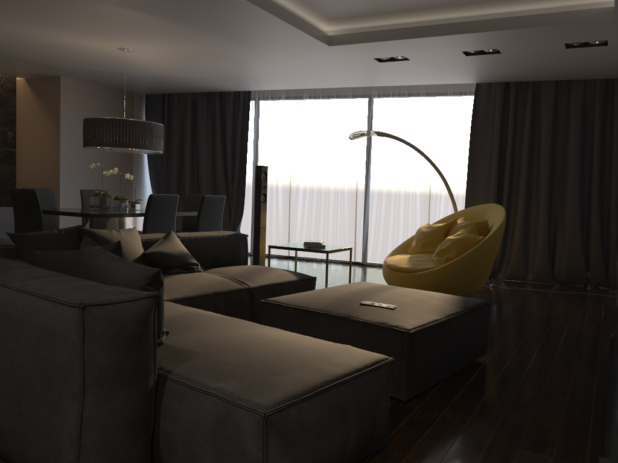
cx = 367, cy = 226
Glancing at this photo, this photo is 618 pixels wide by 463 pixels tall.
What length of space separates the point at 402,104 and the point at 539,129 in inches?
76.1

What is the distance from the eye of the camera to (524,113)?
6648 millimetres

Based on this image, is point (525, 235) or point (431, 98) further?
point (431, 98)

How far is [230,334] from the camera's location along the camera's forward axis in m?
2.23

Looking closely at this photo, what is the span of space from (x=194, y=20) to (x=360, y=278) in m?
3.42

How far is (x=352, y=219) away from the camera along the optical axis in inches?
309

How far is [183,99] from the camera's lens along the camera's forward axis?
856 centimetres

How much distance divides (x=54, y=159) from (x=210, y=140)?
7.21ft

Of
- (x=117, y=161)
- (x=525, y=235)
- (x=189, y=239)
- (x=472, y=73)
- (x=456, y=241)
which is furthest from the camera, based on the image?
(x=117, y=161)

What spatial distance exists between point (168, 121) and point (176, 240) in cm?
544

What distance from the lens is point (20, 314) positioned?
1.78 metres

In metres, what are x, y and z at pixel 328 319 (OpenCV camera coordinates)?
(-0.21, 0.51, 2.89)

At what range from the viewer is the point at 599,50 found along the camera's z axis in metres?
5.04

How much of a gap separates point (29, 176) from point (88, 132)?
2.96 m

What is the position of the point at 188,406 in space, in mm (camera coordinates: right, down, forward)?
(-593, 598, 1759)

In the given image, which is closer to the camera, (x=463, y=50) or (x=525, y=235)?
(x=463, y=50)

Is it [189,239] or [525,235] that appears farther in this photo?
[525,235]

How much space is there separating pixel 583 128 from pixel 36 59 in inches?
262

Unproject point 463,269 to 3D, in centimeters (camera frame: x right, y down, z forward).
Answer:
(84, 38, 465)

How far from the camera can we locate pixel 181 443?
69.4 inches

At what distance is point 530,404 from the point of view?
2.72 meters

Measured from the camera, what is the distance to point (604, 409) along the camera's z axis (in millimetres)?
2702

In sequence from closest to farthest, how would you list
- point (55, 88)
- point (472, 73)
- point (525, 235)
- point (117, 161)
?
1. point (472, 73)
2. point (525, 235)
3. point (55, 88)
4. point (117, 161)
